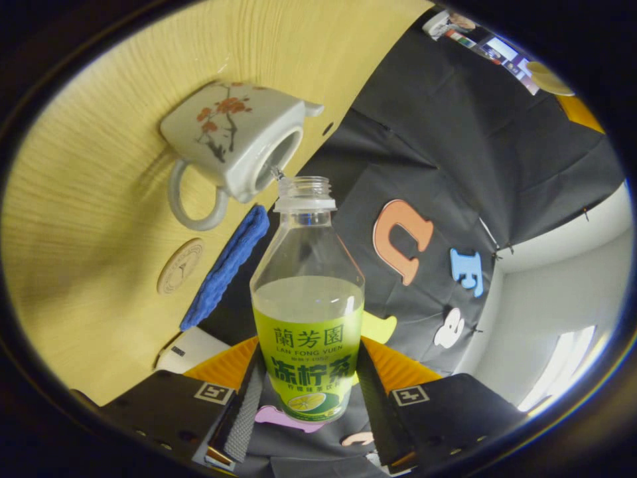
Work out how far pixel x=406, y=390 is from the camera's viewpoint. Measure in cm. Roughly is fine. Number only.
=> 6
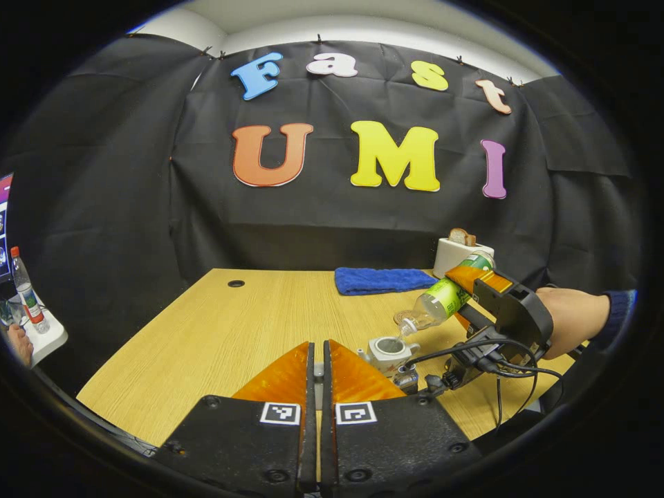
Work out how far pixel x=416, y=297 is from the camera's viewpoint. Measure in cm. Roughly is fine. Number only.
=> 61
